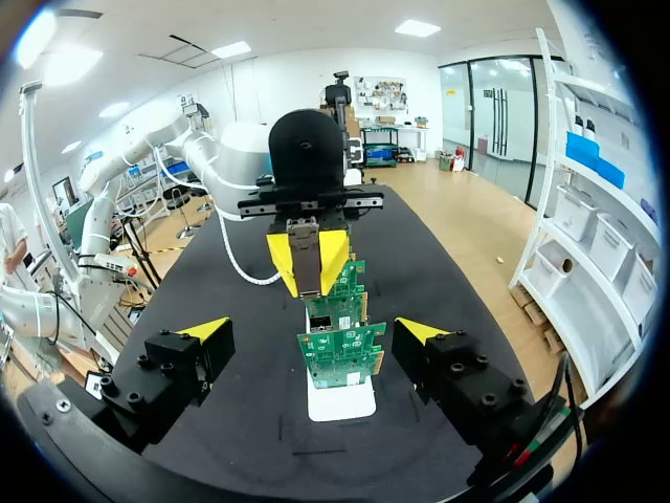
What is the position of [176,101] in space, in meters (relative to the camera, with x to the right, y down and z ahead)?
(-2.950, -2.918, 3.070)

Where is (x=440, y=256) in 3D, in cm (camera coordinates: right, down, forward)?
(25.3, 2.6, 42.2)

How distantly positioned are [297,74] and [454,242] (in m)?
3.75

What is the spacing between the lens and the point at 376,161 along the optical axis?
11.863 ft

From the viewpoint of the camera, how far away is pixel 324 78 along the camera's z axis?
3214mm

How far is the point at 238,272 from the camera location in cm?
45.5

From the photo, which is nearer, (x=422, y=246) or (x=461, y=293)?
(x=461, y=293)

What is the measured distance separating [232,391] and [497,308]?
148.7 cm

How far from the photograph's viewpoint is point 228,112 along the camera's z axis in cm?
335.8

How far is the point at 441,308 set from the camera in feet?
1.02

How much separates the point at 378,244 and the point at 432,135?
4.73 metres

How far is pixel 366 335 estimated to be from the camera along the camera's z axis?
14.9 cm

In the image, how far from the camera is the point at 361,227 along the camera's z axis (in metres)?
0.56

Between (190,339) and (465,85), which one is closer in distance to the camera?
(190,339)

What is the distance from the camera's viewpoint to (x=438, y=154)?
411.0 centimetres

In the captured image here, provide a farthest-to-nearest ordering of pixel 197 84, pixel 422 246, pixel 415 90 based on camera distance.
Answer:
1. pixel 415 90
2. pixel 197 84
3. pixel 422 246

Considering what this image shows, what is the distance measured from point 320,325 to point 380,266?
0.30 m

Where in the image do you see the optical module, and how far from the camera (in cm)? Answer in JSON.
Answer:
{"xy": [306, 263], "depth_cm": 11.3}
